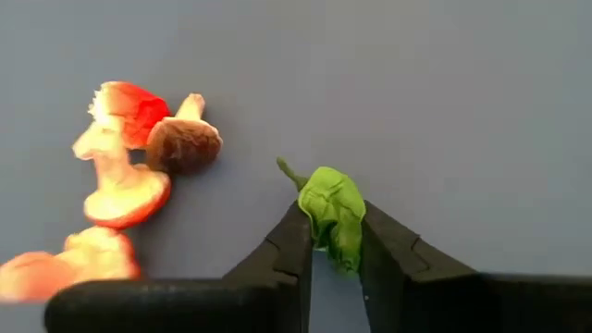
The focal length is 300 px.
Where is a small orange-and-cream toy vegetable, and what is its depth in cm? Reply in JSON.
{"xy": [132, 192], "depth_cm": 10.1}
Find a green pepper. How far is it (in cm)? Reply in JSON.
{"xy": [331, 203], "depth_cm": 9.5}
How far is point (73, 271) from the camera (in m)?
0.090
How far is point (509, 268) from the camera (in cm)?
10.4
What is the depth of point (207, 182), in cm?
11.7
